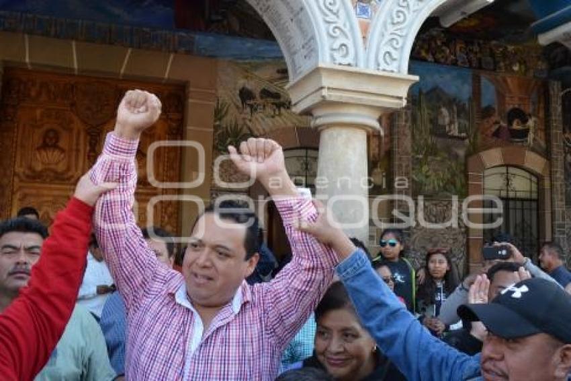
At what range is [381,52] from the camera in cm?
564

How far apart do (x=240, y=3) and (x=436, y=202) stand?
416 centimetres

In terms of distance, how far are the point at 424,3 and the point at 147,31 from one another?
12.7 ft

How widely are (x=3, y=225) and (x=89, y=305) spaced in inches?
58.1

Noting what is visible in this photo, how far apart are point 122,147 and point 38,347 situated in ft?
1.93

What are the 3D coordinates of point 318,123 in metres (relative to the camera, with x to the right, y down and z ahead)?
(0.31, -0.62, 5.53)

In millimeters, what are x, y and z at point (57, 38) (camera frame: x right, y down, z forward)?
(-2872, -1916, 7562)

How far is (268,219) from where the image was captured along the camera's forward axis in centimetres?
879

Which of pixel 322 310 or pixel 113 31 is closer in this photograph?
pixel 322 310

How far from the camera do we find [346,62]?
18.0 feet

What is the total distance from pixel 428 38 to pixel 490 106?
148 centimetres

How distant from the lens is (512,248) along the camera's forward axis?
3537mm

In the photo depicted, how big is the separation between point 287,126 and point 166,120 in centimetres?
171

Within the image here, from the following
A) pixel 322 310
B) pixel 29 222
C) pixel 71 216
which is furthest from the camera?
pixel 29 222

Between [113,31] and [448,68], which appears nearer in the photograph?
[113,31]

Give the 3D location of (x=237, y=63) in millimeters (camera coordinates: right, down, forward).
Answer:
(-674, -1776, 8422)

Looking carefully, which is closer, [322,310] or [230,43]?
[322,310]

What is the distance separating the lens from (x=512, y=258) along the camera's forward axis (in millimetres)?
3492

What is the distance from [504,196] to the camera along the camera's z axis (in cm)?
978

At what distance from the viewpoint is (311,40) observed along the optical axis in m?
5.60

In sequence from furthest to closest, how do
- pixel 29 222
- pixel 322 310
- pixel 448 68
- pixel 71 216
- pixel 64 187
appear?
pixel 448 68 → pixel 64 187 → pixel 29 222 → pixel 322 310 → pixel 71 216

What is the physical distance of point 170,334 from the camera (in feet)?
5.56

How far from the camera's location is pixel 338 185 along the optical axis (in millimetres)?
5453
